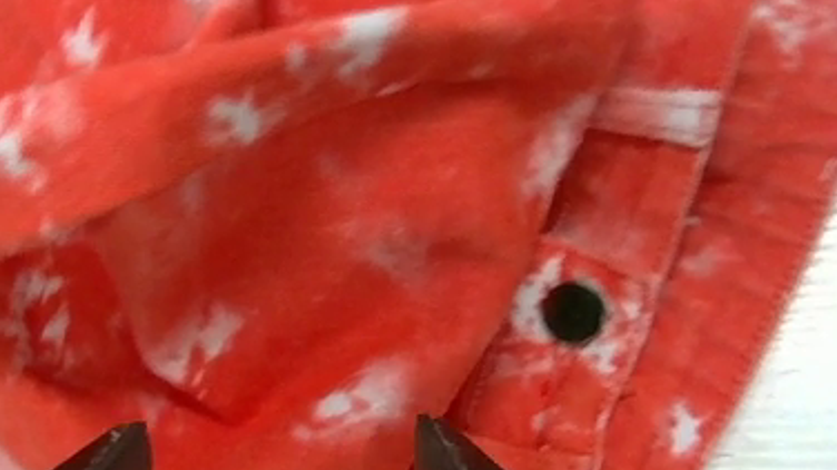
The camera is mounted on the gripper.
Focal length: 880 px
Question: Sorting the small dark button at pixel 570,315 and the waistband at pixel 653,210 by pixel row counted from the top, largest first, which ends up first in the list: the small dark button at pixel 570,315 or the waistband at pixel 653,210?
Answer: the small dark button

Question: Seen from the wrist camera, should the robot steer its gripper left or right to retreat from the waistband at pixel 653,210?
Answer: left

